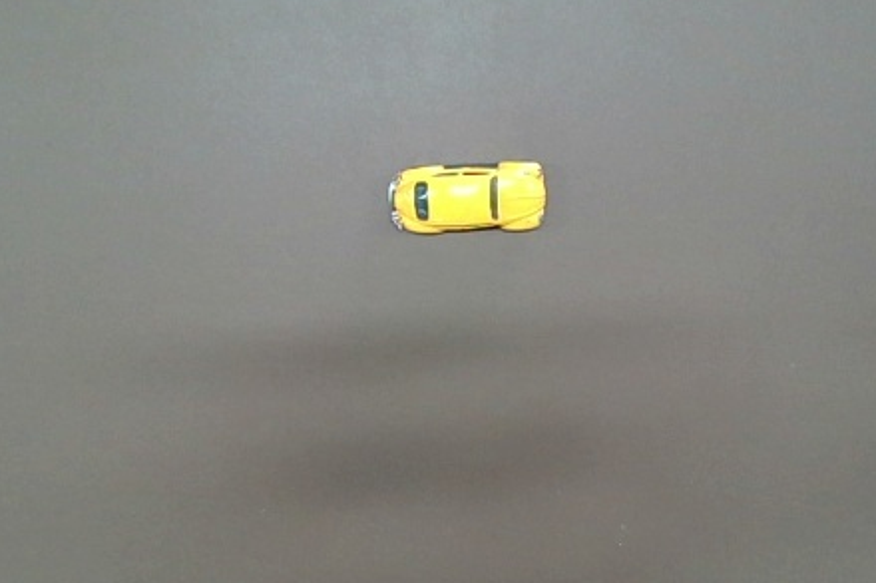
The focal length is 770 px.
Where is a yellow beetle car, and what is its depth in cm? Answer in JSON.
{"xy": [435, 199], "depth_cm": 52.5}
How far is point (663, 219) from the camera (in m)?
0.56
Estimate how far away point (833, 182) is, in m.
0.56
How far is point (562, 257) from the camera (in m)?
0.57
